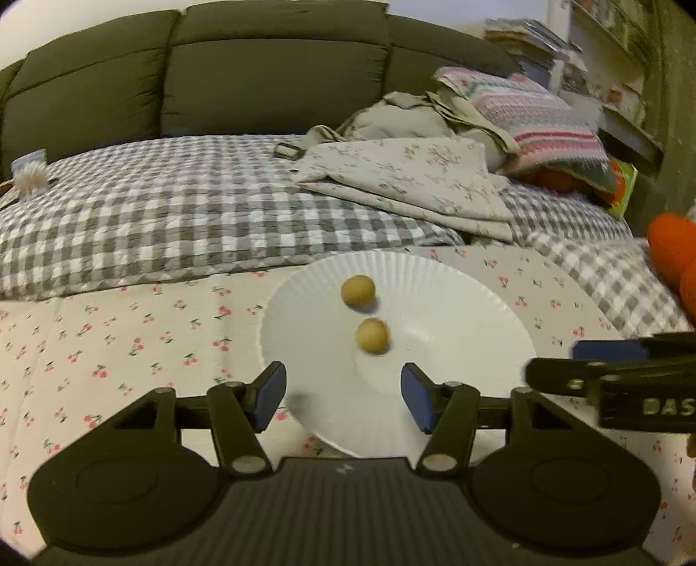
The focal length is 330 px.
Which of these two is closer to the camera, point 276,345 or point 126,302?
point 276,345

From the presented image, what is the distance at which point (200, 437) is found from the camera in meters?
0.18

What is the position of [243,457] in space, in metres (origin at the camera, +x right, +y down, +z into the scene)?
(-0.022, 0.036, 0.063)

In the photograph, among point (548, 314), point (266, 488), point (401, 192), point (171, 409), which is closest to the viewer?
point (266, 488)

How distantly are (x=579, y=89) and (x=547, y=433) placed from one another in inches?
71.08

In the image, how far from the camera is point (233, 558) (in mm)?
35

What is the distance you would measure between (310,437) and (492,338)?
0.553 ft

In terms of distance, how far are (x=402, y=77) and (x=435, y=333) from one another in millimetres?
786

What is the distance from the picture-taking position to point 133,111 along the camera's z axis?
599 millimetres

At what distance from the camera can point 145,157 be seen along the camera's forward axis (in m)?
0.51

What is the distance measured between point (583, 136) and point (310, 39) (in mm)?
694

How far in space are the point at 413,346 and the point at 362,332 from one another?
0.05 m

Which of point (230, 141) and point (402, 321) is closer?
point (402, 321)

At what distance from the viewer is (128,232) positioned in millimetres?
295

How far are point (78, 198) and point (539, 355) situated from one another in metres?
0.57

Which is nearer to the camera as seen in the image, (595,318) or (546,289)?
(595,318)

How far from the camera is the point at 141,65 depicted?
0.56m

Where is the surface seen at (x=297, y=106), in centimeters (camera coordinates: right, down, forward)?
(-11.3, -45.3, 69.1)

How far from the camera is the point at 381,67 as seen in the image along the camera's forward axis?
71.4 centimetres

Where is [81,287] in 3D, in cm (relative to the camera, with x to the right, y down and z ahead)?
(-28.8, -0.6, 27.0)

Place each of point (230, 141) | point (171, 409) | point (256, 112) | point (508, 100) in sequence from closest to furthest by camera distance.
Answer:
point (171, 409), point (508, 100), point (230, 141), point (256, 112)

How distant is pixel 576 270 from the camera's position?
0.34 m

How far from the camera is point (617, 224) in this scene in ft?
1.80
